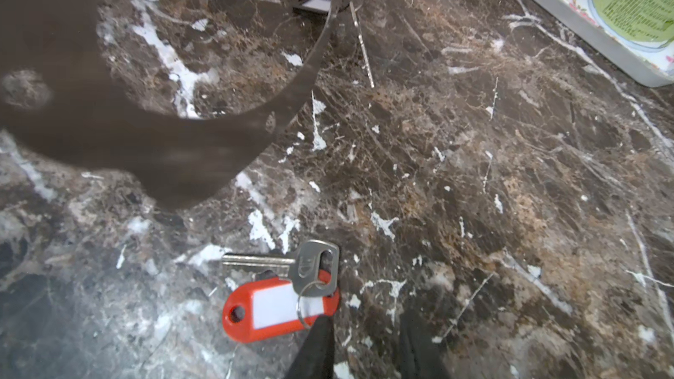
Q: If the goal is clearance from the red-orange tag at (279, 306), is the correct sideways move for the gripper right or left?
A: right
Q: In the photo, which way is away from the white label at (314, 4) for the gripper, vertically speaking?
A: down
Q: Camera-relative depth: does the white label at (314, 4) move closer or farther to get to the red-orange tag at (279, 306)?
A: closer
